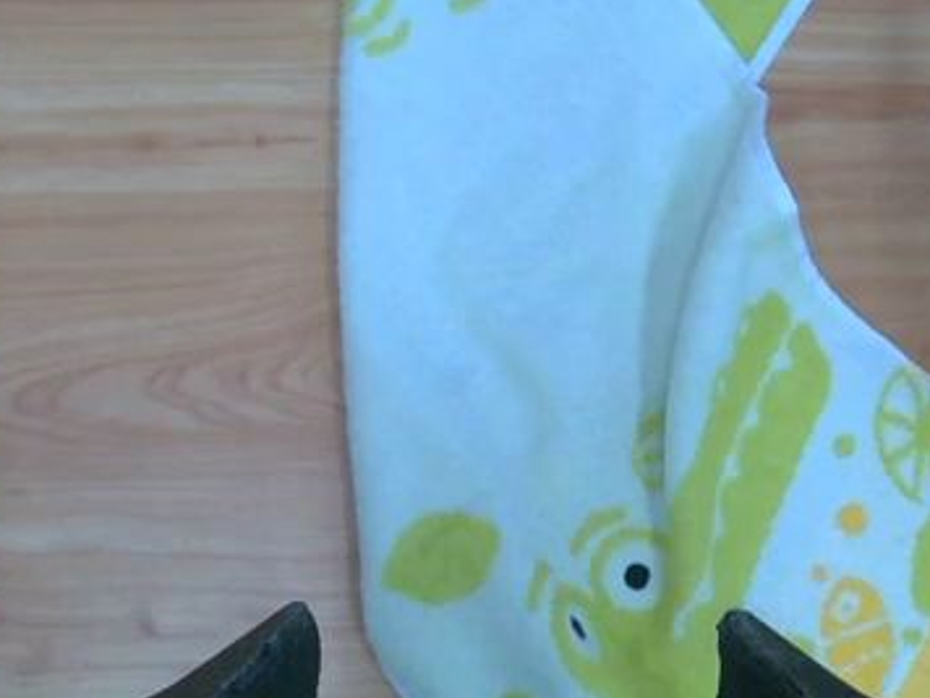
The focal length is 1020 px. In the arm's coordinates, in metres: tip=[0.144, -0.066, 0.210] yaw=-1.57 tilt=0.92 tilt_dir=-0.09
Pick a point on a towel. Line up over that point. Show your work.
Towel: at (630, 430)
Spot straight below the gripper: (445, 592)
Offset right in the picture ≈ 0.064 m
Offset up in the picture ≈ 0.058 m
Picture right, in the arm's axes = (cos(yaw), sin(yaw)) = (cos(-1.57), sin(-1.57)) = (0.001, -1.000)
Picture up, in the arm's axes = (-sin(yaw), cos(yaw)) = (1.000, 0.001)
Move = offset right * picture right + offset up * picture up = 0.064 * (0.001, -1.000) + 0.058 * (1.000, 0.001) = (0.058, -0.064) m
Target = tip + move = (0.144, -0.066) + (0.058, -0.064) = (0.202, -0.130) m
Length of the move = sqrt(0.058^2 + (-0.064)^2) = 0.086 m
Lined up already (within 0.02 m)? 0.086 >= 0.02, so no
